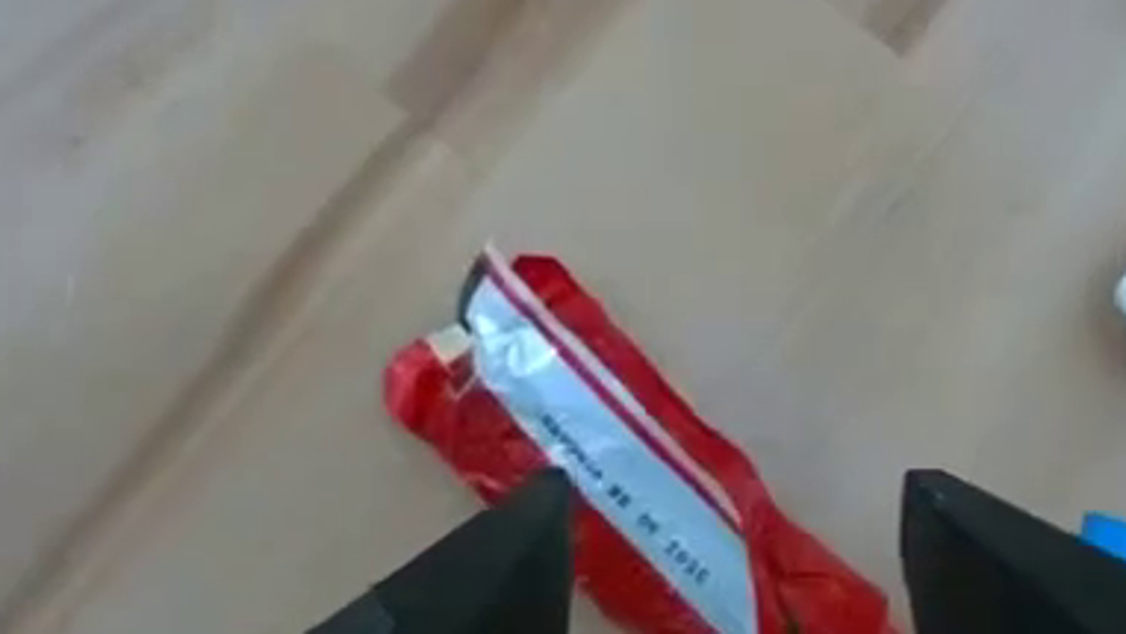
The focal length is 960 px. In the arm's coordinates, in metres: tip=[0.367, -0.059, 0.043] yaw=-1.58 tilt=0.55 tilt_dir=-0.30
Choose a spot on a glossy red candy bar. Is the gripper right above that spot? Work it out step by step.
Glossy red candy bar: pixel (632, 479)
Where the gripper would land: (696, 508)
Gap right in the image ≈ -0.009 m
Gap up in the image ≈ 0.004 m
Image right, in the arm's axes = (cos(yaw), sin(yaw)) = (cos(-1.58), sin(-1.58)) = (-0.009, -1.000)
Image up, in the arm's axes = (-sin(yaw), cos(yaw)) = (1.000, -0.009)
Move = gap right × image right + gap up × image up = -0.009 × (-0.009, -1.000) + 0.004 × (1.000, -0.009) = (0.004, 0.009) m
Goal = tip + move = (0.367, -0.059) + (0.004, 0.009) = (0.371, -0.050) m
Distance to move = √(0.004² + 0.009²) = 0.010 m
Lined up (within 0.02 m)? 0.010 < 0.02, so yes
